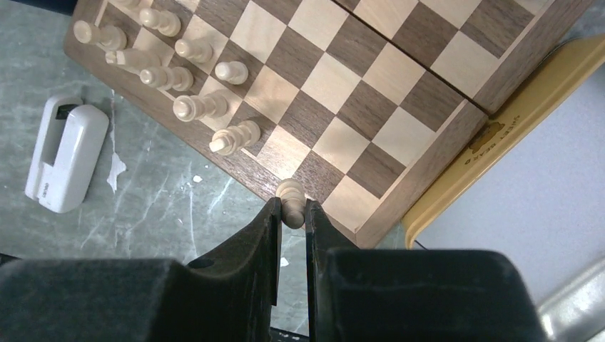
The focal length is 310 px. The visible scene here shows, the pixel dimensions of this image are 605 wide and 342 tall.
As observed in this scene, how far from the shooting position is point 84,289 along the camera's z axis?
0.102 ft

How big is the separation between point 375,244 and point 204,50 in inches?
7.36

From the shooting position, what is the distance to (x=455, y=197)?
0.603 ft

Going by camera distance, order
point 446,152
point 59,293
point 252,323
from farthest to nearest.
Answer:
point 446,152 → point 252,323 → point 59,293

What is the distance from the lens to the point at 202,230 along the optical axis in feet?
0.938

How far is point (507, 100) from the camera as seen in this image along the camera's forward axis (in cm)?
21.2

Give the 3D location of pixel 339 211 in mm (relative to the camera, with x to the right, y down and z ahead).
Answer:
(23, 31, 233)

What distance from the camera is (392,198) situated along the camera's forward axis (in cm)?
22.3

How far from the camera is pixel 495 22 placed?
18.7 centimetres

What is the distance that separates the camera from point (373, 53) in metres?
0.202

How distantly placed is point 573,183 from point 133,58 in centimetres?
31.7

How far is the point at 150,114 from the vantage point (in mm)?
241

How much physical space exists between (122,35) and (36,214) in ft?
0.732

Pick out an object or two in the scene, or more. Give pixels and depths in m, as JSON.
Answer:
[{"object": "board", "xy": [335, 78], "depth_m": 0.210}]

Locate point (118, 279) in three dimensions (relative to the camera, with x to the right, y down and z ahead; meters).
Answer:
(-0.020, 0.011, 0.032)

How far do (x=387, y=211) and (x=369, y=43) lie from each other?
11.7 centimetres

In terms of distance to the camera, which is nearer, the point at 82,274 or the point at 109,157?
the point at 82,274

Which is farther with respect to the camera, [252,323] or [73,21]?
[73,21]
